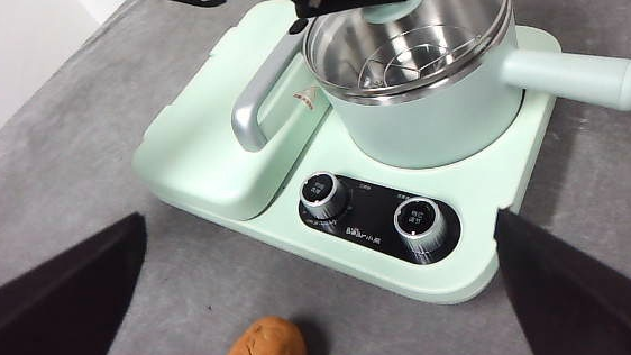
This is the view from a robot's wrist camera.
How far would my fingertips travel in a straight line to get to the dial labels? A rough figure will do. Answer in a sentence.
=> The straight-line distance between the gripper tips and the dial labels is 265 millimeters.
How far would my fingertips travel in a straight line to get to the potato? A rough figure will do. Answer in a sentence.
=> The straight-line distance between the gripper tips and the potato is 280 millimeters.
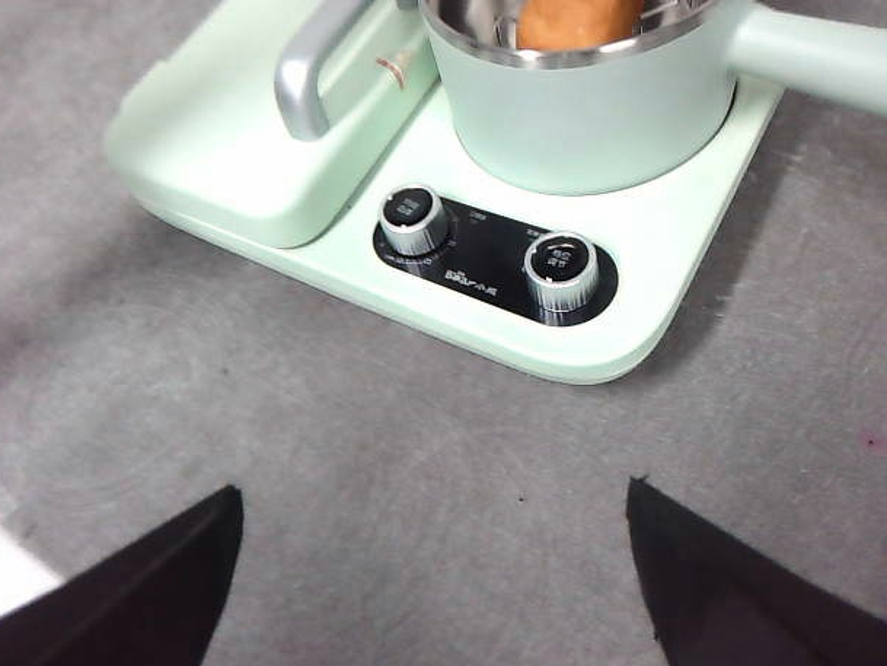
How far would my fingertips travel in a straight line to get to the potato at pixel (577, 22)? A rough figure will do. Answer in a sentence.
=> The straight-line distance between the gripper tips and the potato at pixel (577, 22) is 250 millimeters.
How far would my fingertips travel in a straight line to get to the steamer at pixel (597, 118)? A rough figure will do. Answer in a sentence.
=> The straight-line distance between the gripper tips and the steamer at pixel (597, 118) is 230 millimeters.
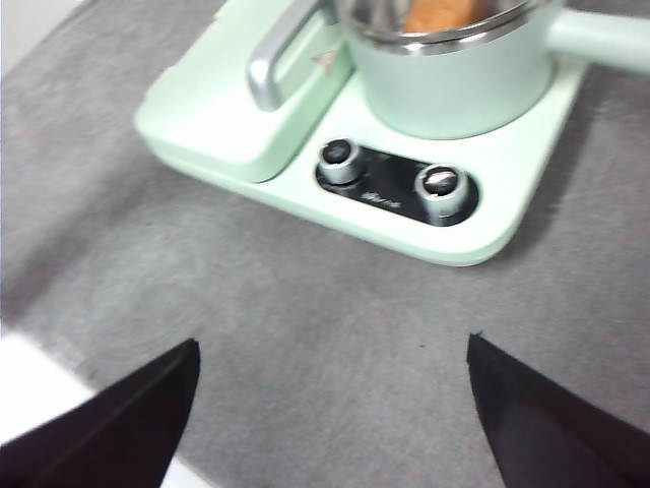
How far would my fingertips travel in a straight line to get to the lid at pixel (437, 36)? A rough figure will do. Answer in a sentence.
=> The straight-line distance between the gripper tips and the lid at pixel (437, 36) is 231 millimeters.
